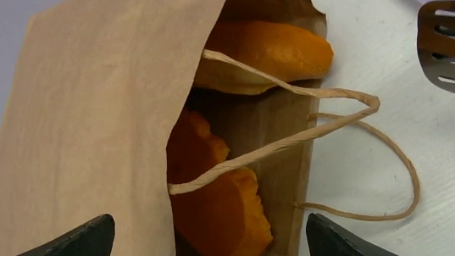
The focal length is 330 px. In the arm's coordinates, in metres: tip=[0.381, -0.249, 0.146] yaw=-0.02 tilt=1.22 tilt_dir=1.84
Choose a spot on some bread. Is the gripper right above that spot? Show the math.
Bread: at (221, 215)
Going straight down, the gripper lands at: (323, 233)
Offset right in the image ~ -0.064 m
Offset up in the image ~ 0.015 m
Image right, in the arm's axes = (cos(yaw), sin(yaw)) = (cos(-0.02), sin(-0.02)) = (1.000, -0.020)
Image up, in the arm's axes = (-sin(yaw), cos(yaw)) = (0.020, 1.000)
Move = offset right * image right + offset up * image up = -0.064 * (1.000, -0.020) + 0.015 * (0.020, 1.000) = (-0.064, 0.016) m
New position = tip + move = (0.381, -0.249) + (-0.064, 0.016) = (0.317, -0.233) m
Distance to move = sqrt((-0.064)**2 + 0.016**2) = 0.066 m
Lined up (within 0.02 m)? 0.066 >= 0.02, so no
